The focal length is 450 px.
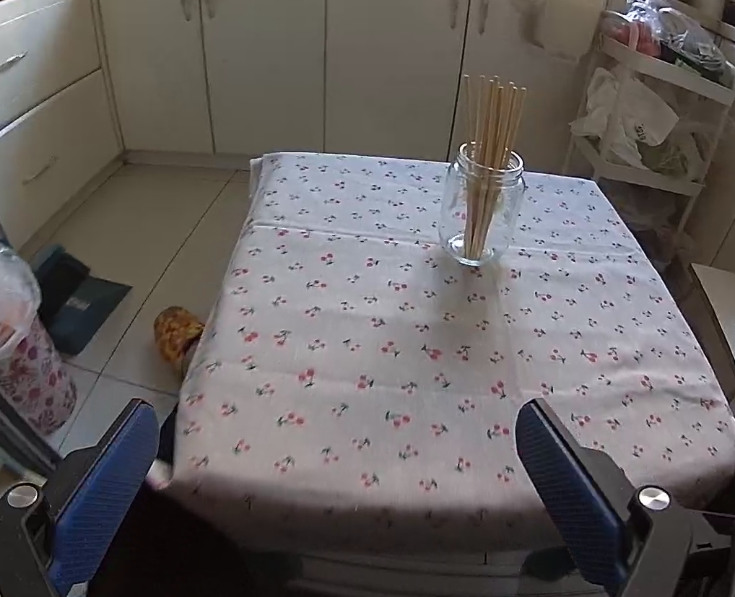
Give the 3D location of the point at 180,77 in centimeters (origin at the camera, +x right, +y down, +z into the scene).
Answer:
(-56.9, -68.2, 116.6)

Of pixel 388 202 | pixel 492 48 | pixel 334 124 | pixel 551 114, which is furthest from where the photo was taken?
pixel 334 124

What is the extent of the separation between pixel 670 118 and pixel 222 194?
1268mm

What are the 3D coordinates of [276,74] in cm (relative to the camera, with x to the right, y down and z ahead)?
(-25.5, -64.3, 114.6)

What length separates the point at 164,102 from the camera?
4.038 feet

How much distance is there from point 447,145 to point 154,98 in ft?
3.097

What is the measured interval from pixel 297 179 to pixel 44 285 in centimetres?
60.5

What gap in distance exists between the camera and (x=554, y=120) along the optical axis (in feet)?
3.650

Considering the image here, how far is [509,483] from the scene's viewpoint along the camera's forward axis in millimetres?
297

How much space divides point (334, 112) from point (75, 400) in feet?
3.353

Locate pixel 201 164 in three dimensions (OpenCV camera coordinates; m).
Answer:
(-0.559, -0.454, 1.388)

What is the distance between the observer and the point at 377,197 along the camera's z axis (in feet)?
1.859

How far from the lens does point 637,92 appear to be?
32.83 inches

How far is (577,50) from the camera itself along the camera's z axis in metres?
0.873

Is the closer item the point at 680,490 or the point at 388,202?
the point at 680,490

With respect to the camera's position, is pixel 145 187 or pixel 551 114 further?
pixel 145 187

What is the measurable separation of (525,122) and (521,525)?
1129mm

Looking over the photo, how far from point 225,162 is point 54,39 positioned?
0.710 m

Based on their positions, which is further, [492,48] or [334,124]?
[334,124]

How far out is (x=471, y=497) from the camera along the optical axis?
289 mm

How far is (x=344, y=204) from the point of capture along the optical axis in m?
0.548

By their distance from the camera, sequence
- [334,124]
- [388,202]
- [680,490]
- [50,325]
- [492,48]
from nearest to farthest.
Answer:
[680,490] → [388,202] → [50,325] → [492,48] → [334,124]

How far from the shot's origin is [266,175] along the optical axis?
589 mm
